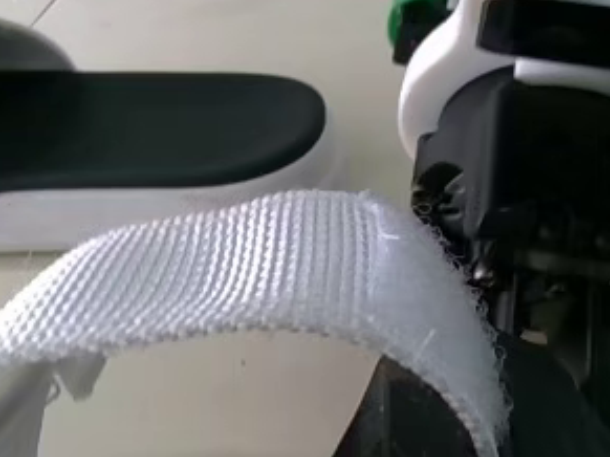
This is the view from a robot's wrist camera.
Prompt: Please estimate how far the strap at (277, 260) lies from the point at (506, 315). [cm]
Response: It's about 9 cm.

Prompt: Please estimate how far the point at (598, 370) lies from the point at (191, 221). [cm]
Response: It's about 9 cm.

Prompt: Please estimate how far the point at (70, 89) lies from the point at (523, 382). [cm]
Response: It's about 28 cm.

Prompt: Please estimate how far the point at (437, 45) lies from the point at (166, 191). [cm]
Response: It's about 13 cm.

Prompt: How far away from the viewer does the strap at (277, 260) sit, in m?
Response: It's roughly 0.07 m from the lens.

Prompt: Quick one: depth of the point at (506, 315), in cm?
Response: Roughly 15 cm from the viewpoint.

